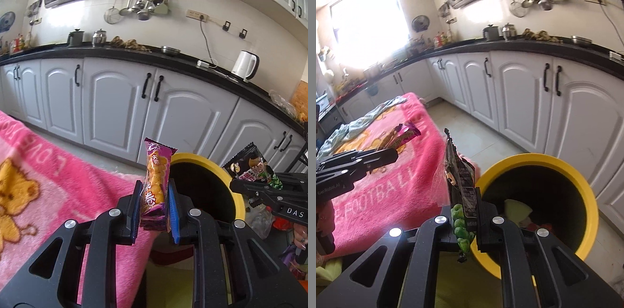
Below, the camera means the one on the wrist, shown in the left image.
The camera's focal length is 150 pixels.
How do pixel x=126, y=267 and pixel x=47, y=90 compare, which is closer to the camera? Pixel x=126, y=267
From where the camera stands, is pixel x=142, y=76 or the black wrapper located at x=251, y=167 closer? The black wrapper located at x=251, y=167
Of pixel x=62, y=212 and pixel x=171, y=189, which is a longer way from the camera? Pixel x=62, y=212
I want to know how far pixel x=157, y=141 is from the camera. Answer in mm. Approx. 799mm
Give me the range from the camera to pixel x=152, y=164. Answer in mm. Approx. 115mm
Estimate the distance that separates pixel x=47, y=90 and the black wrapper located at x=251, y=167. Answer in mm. Approx. 1110mm
